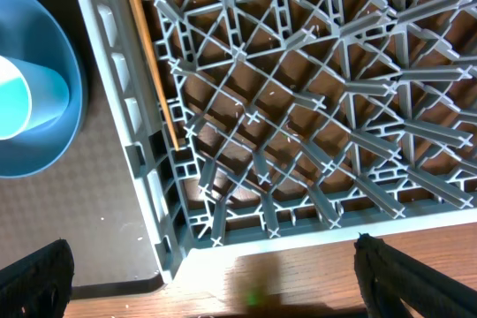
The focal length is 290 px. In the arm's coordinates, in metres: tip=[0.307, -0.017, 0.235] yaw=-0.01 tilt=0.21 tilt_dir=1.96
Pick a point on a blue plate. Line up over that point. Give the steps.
Blue plate: at (9, 27)
Going straight down, the gripper lands at: (226, 141)
Offset right in the picture ≈ -0.246 m
Offset up in the picture ≈ 0.125 m
Picture right, in the arm's axes = (cos(yaw), sin(yaw)) = (cos(-0.01), sin(-0.01)) = (1.000, -0.010)
Picture up, in the arm's axes = (-sin(yaw), cos(yaw)) = (0.010, 1.000)
Move = offset right * picture right + offset up * picture up = -0.246 * (1.000, -0.010) + 0.125 * (0.010, 1.000) = (-0.245, 0.127) m
Target = tip + move = (0.307, -0.017) + (-0.245, 0.127) = (0.062, 0.110) m
Length of the move = sqrt((-0.245)^2 + 0.127^2) = 0.276 m
Lined up before moving (within 0.02 m)? 0.276 >= 0.02, so no
